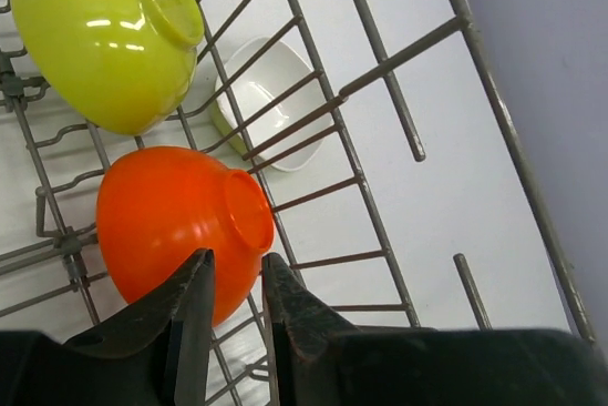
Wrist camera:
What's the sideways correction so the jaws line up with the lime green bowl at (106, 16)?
64 millimeters left
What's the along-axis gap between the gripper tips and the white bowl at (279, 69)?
254 millimeters
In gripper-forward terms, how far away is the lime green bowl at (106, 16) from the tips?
117 millimeters
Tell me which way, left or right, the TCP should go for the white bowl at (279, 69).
right
